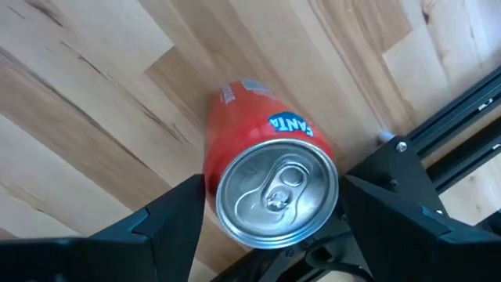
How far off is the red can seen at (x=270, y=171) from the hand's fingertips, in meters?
I'd put it at 0.009 meters.
